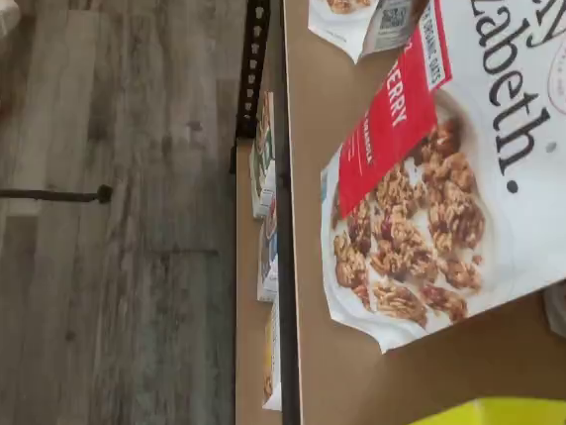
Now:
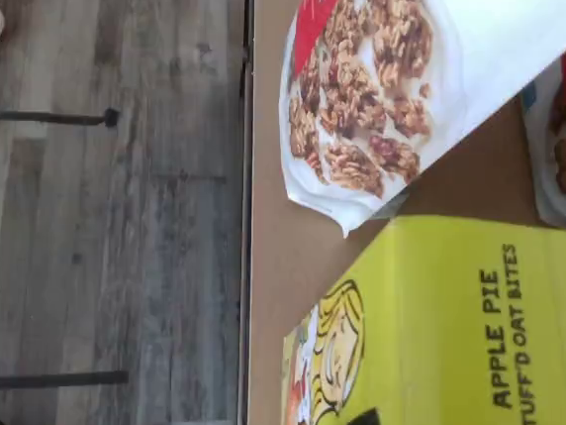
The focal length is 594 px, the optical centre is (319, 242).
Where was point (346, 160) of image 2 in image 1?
[394, 297]
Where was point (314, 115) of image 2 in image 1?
[364, 256]
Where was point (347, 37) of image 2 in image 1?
[402, 203]
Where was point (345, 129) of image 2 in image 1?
[397, 274]
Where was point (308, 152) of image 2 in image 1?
[355, 284]
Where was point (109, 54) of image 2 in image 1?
[102, 133]
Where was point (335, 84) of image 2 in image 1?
[388, 238]
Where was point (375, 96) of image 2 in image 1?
[429, 255]
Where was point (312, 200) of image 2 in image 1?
[354, 322]
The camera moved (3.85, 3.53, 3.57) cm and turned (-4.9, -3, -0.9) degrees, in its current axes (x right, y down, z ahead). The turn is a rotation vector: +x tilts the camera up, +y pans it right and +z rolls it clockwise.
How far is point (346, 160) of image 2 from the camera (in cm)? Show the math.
Same point in image 1: (394, 297)
Lens distortion: small
With the camera's turn undone = (394, 297) rotated by (4.9, 3, 0.9) degrees = (425, 248)
Disparity in y = 248 - 160 = 88 px
Pixels from centre = 248 - 242 = 6 px
Depth = (focal length × move down - pixels from centre × move ahead) / disparity = (594 × 3.53 - 6 × 3.57) / 88 = (2096.82 - 21.42) / 88 = 2075.4 / 88 = 23.6 cm
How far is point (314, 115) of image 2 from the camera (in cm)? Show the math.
Same point in image 1: (364, 256)
Lens distortion: small
With the camera's turn undone = (364, 256) rotated by (4.9, 3, 0.9) degrees = (396, 206)
Disparity in y = 206 - 115 = 91 px
Pixels from centre = 206 - 242 = -36 px
Depth = (focal length × move down - pixels from centre × move ahead) / disparity = (594 × 3.53 - (-36) × 3.57) / 91 = (2096.82 - (-128.52)) / 91 = 2225.34 / 91 = 24.5 cm
